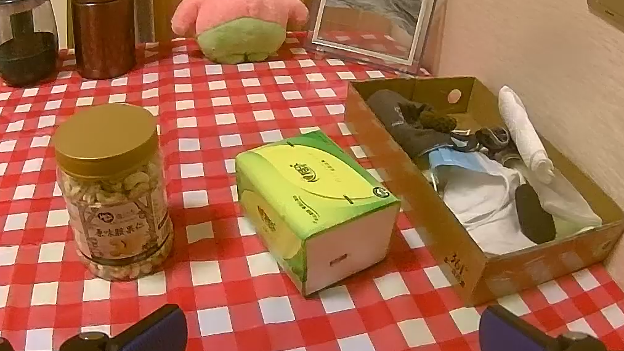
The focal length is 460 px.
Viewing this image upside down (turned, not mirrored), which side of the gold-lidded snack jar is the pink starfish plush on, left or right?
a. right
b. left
b.
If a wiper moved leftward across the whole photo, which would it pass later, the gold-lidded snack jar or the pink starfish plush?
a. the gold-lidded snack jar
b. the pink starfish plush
a.
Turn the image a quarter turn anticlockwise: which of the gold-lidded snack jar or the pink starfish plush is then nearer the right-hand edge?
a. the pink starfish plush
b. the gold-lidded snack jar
b.
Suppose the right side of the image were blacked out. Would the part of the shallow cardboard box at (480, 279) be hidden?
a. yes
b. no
a.
